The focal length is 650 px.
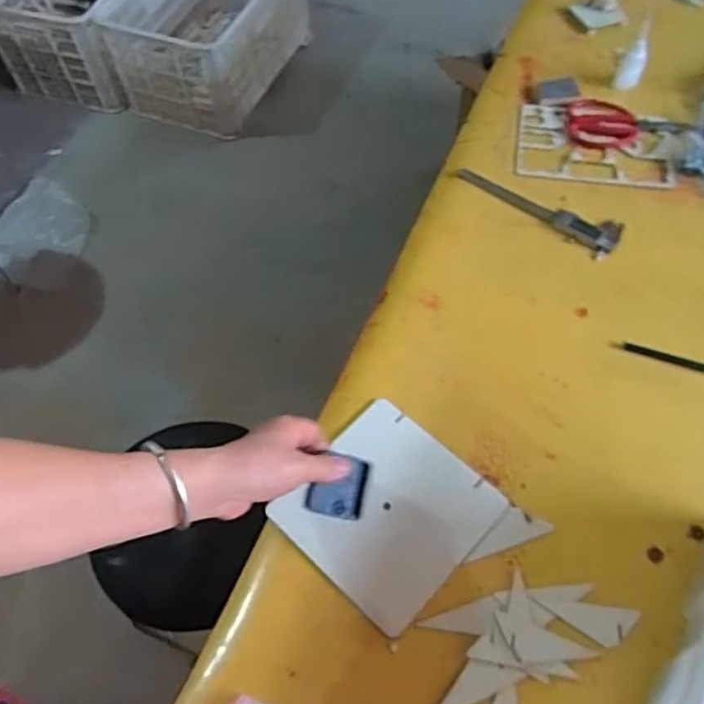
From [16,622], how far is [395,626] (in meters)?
0.899

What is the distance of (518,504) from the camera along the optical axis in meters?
0.660

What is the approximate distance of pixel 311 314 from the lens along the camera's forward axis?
1.702 m

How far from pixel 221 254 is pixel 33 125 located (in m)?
0.924

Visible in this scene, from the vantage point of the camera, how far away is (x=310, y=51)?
215.1 cm

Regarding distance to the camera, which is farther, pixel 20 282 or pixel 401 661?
pixel 20 282

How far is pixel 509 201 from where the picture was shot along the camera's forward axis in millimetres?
873

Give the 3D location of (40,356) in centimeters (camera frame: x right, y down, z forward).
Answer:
(-81.6, 1.3, 170.6)

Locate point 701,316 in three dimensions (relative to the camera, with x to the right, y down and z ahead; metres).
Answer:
(0.401, -0.041, 0.745)

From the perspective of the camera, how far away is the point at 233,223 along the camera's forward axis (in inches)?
73.56

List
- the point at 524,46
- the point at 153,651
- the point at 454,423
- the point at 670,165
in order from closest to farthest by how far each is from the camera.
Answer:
the point at 454,423 → the point at 670,165 → the point at 524,46 → the point at 153,651

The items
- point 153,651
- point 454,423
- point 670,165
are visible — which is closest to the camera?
point 454,423

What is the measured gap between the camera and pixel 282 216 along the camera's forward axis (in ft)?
6.192

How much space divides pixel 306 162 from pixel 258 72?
363mm

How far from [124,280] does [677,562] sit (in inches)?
62.11

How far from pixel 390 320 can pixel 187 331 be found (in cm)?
106.3

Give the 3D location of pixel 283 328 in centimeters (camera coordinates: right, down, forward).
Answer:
(-17.9, -6.3, 170.1)

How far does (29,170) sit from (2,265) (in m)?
0.465

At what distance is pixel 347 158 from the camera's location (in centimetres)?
201.7

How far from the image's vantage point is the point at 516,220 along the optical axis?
856 mm

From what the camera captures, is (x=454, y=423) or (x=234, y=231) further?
(x=234, y=231)

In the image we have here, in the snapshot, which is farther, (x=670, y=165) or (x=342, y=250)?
(x=342, y=250)

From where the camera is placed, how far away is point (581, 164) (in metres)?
0.901
